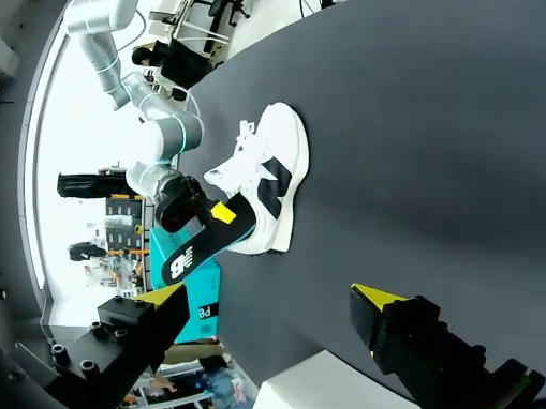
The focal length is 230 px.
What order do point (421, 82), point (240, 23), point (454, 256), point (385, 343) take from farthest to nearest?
point (240, 23)
point (421, 82)
point (454, 256)
point (385, 343)

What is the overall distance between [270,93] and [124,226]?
291.1cm

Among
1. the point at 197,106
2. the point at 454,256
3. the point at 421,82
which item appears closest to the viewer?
the point at 454,256

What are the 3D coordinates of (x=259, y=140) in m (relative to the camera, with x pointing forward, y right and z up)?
(0.382, -0.024, 0.111)

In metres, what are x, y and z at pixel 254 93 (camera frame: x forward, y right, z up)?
(0.543, -0.047, 0.291)

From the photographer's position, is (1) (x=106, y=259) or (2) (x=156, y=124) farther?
(1) (x=106, y=259)

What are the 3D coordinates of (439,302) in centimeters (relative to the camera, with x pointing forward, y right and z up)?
(21.0, 21.1, -12.4)

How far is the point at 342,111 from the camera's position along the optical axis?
338 millimetres

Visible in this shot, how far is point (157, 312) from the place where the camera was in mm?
69

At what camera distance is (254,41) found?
201.4cm

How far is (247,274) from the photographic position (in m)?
0.543

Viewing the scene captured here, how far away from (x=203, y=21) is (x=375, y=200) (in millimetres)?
3873

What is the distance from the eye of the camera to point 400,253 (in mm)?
263

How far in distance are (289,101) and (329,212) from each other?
25.0 centimetres

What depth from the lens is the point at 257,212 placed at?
1.238ft

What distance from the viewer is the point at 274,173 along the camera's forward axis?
383mm

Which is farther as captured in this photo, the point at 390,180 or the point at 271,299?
the point at 271,299

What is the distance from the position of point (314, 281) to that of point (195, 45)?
3.660 meters

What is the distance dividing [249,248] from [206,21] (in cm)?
384.9

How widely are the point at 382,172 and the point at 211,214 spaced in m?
0.311

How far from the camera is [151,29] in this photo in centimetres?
224.0

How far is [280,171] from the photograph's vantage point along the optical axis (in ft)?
1.259

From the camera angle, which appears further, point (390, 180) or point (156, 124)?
point (156, 124)
